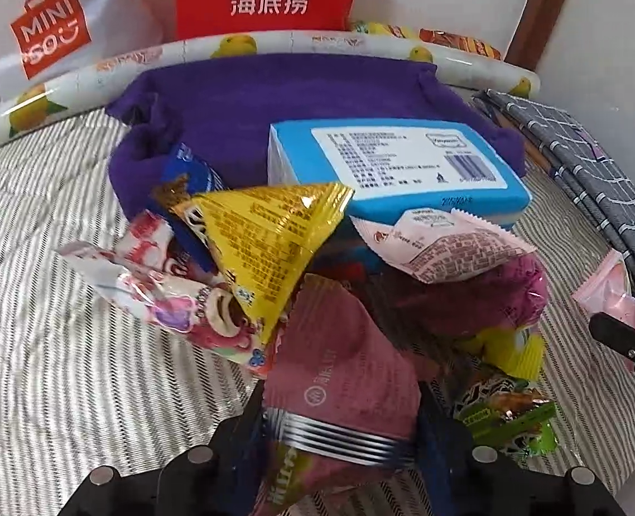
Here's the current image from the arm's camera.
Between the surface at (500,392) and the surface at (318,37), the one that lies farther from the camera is the surface at (318,37).
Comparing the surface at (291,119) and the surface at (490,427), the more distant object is the surface at (291,119).
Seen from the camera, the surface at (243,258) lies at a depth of 14.1 centimetres.
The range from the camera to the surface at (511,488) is 5.3 centimetres.
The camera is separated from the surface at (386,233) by 13.2 centimetres.
